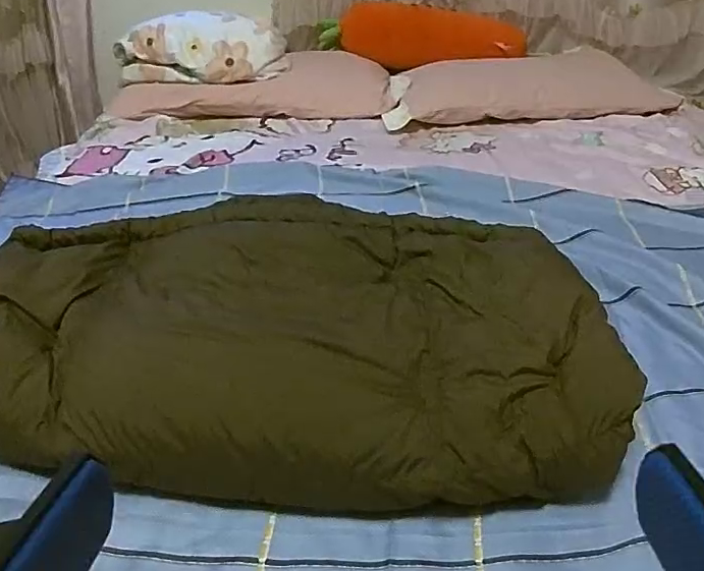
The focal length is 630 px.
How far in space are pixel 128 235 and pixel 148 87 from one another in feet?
3.16

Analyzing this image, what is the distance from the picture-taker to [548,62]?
4.797 ft

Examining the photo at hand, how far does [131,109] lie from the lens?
1.38m

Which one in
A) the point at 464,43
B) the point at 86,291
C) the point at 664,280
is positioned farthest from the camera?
the point at 464,43

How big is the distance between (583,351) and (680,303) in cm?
28.6

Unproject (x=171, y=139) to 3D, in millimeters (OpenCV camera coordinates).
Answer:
(-385, -308, 1275)

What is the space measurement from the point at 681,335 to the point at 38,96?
176.2 cm

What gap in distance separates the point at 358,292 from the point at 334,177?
53.7cm

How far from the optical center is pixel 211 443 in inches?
17.24

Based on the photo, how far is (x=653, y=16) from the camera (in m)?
1.53

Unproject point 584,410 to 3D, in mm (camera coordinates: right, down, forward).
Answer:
(171, 93, 435)

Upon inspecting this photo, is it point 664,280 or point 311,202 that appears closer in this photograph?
point 311,202

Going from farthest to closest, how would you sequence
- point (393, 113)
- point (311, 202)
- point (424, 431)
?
1. point (393, 113)
2. point (311, 202)
3. point (424, 431)

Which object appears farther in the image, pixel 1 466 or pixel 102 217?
pixel 102 217

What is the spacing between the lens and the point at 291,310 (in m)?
0.49

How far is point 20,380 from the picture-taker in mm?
469

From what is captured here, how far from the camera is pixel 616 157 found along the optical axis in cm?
112.4

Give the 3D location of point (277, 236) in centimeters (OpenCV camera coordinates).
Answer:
(-6.4, -4.2, 54.0)

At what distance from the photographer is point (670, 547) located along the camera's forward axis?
0.306 ft

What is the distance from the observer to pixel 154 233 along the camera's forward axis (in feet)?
1.90

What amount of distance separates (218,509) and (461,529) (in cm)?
18.8

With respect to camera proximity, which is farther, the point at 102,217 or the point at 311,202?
the point at 102,217

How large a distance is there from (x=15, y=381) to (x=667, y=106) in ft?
4.85
